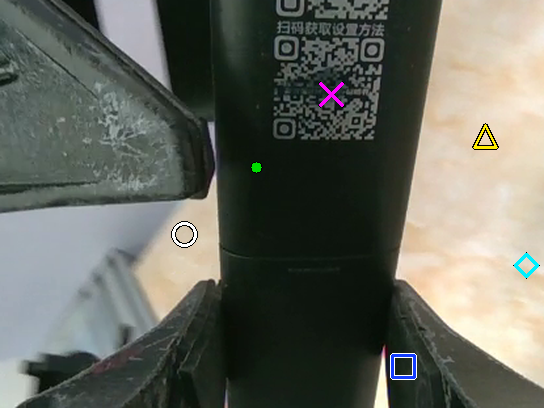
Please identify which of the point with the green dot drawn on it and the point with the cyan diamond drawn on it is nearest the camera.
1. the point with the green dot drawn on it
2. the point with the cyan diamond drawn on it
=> 1. the point with the green dot drawn on it
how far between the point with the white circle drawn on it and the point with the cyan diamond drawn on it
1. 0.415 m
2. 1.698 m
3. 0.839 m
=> 1. 0.415 m
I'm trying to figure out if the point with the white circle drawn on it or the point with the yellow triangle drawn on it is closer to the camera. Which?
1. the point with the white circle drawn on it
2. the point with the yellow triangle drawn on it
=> 2. the point with the yellow triangle drawn on it
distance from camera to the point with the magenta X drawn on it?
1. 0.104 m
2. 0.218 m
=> 1. 0.104 m
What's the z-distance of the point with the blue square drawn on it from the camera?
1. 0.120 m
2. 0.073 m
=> 1. 0.120 m
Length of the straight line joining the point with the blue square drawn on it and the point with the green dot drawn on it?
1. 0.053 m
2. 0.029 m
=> 1. 0.053 m
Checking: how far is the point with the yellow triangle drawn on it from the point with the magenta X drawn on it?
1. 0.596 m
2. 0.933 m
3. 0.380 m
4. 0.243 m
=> 3. 0.380 m
